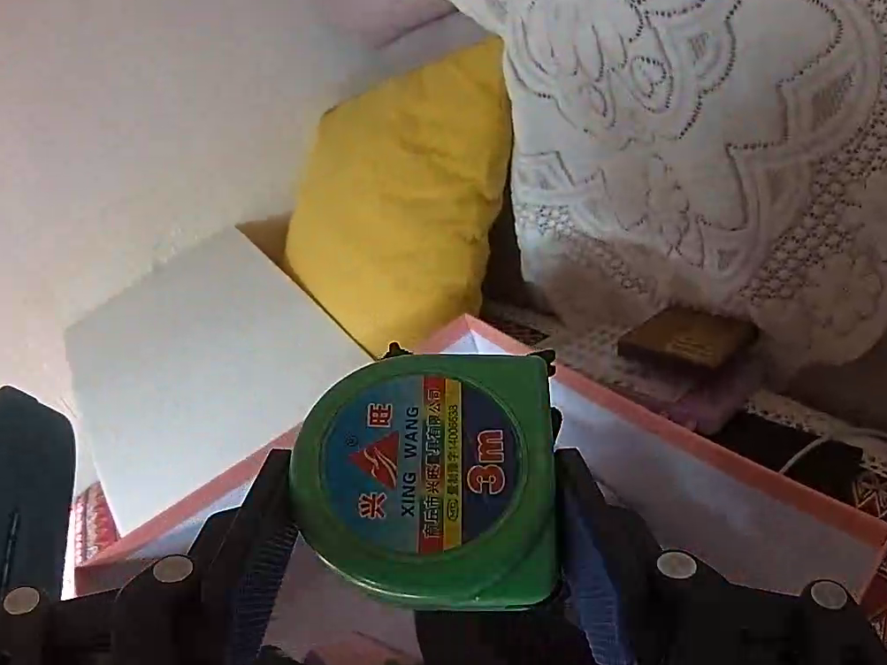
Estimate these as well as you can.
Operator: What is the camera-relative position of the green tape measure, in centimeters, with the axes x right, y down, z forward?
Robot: [0.0, 2.7, 10.5]
